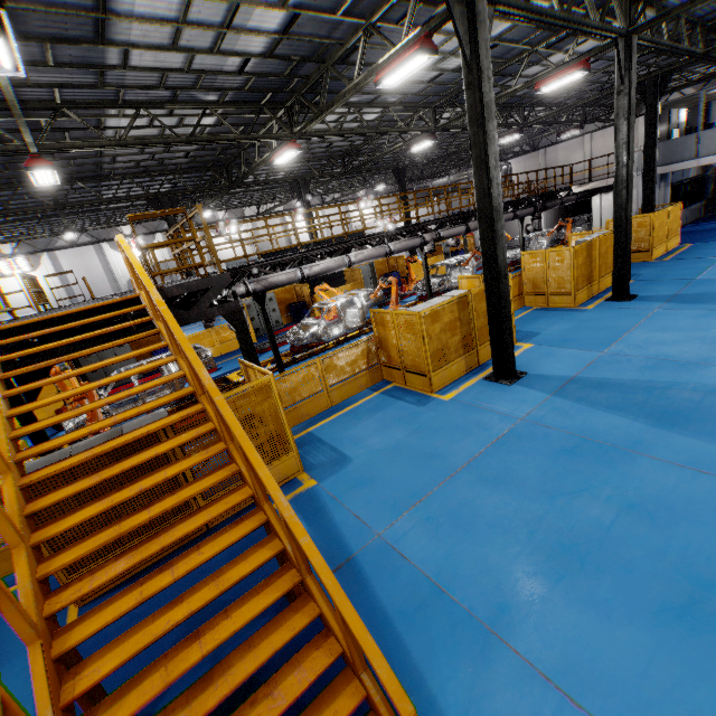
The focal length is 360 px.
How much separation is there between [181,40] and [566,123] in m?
24.6

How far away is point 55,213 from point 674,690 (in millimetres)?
29035

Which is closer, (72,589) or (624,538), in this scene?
(72,589)

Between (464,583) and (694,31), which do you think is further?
(694,31)

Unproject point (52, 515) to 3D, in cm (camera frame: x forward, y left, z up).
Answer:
(512, 438, -225)

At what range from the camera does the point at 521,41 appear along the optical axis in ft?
39.8

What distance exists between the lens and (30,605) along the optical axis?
316cm

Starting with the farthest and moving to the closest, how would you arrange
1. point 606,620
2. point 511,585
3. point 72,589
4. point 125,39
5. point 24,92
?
point 24,92 → point 125,39 → point 511,585 → point 606,620 → point 72,589

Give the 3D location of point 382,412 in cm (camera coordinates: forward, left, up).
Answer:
(916, -62, -139)

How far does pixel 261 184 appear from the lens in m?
19.9

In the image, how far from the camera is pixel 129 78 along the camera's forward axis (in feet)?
29.6

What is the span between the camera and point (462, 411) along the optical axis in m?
8.36

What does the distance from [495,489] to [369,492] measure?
213 cm

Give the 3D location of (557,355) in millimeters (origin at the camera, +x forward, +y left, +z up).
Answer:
(10039, -5600, 78)

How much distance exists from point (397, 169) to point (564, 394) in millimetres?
22319

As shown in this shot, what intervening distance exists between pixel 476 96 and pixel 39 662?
10285 millimetres

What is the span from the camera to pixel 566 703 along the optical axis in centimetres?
326

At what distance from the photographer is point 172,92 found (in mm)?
10172

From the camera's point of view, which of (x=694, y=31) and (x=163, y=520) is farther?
(x=694, y=31)

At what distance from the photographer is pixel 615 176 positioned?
1204cm

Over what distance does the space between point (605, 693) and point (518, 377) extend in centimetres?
674

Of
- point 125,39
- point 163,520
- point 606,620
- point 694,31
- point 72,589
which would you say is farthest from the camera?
point 694,31

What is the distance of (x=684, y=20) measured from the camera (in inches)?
520
